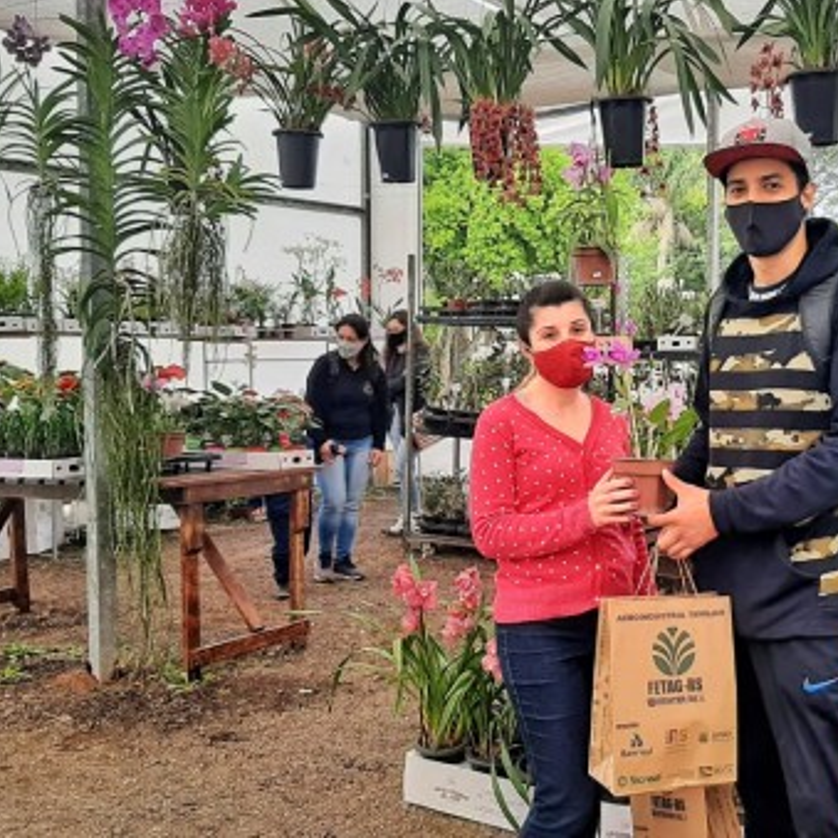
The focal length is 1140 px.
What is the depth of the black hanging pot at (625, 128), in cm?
398.8
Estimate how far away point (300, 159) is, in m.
4.863
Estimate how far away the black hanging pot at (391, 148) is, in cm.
460.2
